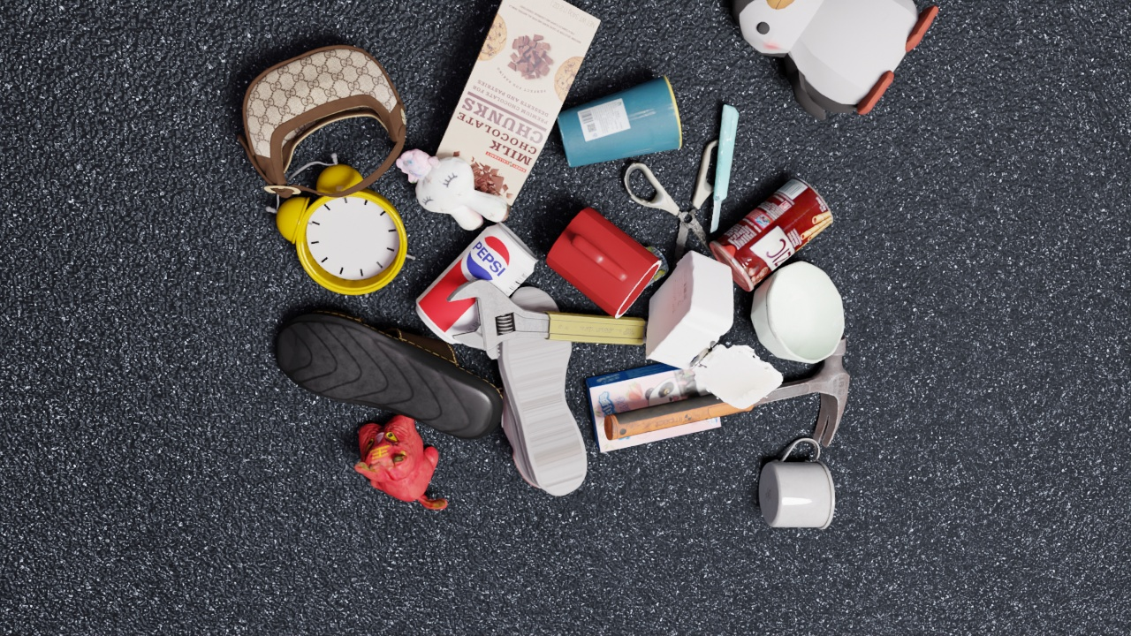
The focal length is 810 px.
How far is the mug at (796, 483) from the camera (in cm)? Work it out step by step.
Endpoints: (798, 438), (798, 527)
Actual span ~ 11.3 cm
Span in pixels = 527 - 438 = 89 px
Distance = focal length * actual span / span in pixels = 810 * 11.3 / 89 = 102.8 cm
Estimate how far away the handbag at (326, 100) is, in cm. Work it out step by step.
Endpoints: (242, 121), (405, 121)
Actual span ~ 16.3 cm
Span in pixels = 405 - 242 = 163 px
Distance = focal length * actual span / span in pixels = 810 * 16.3 / 163 = 81.0 cm
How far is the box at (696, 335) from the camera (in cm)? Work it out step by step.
Endpoints: (650, 300), (783, 379)
Actual span ~ 17.0 cm
Span in pixels = sqrt((783 - 650)**2 + (379 - 300)**2) = 155 px
Distance = focal length * actual span / span in pixels = 810 * 17.0 / 155 = 88.8 cm
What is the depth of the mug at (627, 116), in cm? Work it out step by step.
Endpoints: (561, 140), (678, 111)
Actual span ~ 12.8 cm
Span in pixels = sqrt((678 - 561)**2 + (140 - 111)**2) = 121 px
Distance = focal length * actual span / span in pixels = 810 * 12.8 / 121 = 85.7 cm
